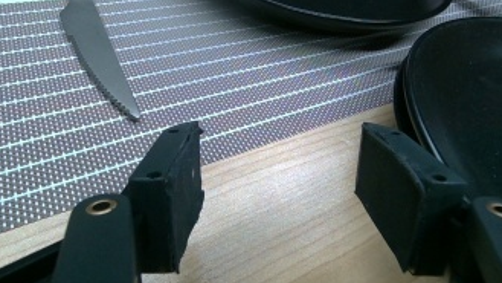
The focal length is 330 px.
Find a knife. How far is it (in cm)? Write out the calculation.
Location: (81, 22)
Opposite edges: (71, 42), (105, 28)
Size in the image = sqrt((105 - 71)**2 + (42 - 28)**2) = 37 px
True size ~ 2.0 cm
Distance from the camera = focal length * true size / size in the image = 330 * 2.0 / 37 = 17.8 cm
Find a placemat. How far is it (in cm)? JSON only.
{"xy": [228, 71], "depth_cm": 18.3}
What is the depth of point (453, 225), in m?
0.067
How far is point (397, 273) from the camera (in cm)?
12.0
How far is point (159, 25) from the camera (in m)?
0.202
